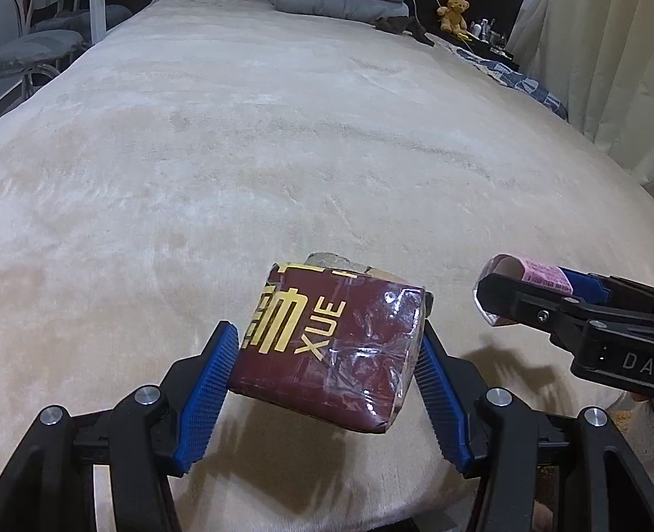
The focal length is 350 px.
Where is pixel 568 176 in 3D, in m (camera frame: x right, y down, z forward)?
(0.423, -0.149, 0.495)

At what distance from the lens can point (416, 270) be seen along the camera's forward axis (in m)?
0.26

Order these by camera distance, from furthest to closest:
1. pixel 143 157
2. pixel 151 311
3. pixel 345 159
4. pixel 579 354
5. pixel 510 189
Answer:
pixel 510 189 → pixel 345 159 → pixel 143 157 → pixel 151 311 → pixel 579 354

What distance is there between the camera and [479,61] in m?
1.33

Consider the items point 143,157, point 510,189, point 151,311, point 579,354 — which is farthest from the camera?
point 510,189

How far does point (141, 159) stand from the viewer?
267 millimetres

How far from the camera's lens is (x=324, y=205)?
28.6cm

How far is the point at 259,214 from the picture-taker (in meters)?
0.26

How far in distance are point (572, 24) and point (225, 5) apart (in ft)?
5.54

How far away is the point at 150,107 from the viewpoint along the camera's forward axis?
0.30 meters

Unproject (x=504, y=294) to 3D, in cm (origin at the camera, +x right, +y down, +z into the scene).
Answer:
(8.1, 1.4, 14.6)

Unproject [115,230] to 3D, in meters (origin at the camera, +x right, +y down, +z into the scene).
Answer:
(-0.146, -0.022, 0.211)

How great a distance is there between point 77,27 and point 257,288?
1539mm

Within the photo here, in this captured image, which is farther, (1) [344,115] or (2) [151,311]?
(1) [344,115]

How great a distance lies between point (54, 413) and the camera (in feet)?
0.20

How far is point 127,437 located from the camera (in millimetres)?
60

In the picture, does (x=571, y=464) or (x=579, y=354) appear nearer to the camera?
(x=571, y=464)

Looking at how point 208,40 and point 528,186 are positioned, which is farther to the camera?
point 208,40

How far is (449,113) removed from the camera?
501 millimetres

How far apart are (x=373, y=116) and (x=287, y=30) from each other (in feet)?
1.86

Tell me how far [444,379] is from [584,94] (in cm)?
182.9

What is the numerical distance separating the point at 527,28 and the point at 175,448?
2.39m

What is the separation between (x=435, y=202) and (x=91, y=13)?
100.1 cm
